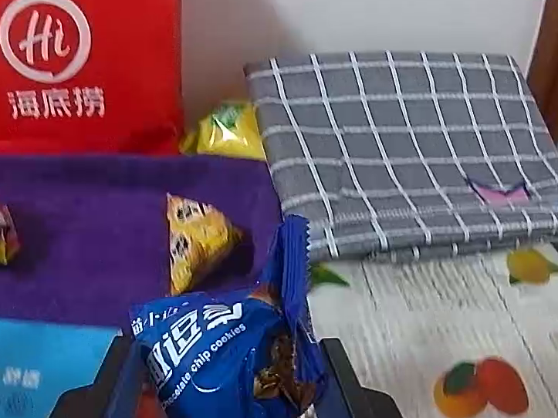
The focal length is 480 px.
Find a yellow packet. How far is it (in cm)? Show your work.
Position in the image: (197, 241)
Edge pixels: (168, 245), (242, 242)
Size in the image = sqrt((242 - 168)^2 + (245 - 242)^2) = 74 px
Real size ≈ 5.5 cm
Distance from the camera = focal length * real size / size in the image = 480 * 5.5 / 74 = 35.7 cm
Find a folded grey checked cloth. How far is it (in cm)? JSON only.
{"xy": [410, 152], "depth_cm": 43.7}
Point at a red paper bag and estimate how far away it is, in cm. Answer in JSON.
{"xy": [55, 29], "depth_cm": 35.2}
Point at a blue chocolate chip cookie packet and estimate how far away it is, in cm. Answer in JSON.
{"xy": [229, 369], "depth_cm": 11.0}
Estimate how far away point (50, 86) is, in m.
0.39
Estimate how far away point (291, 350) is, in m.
0.11
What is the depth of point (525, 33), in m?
0.48
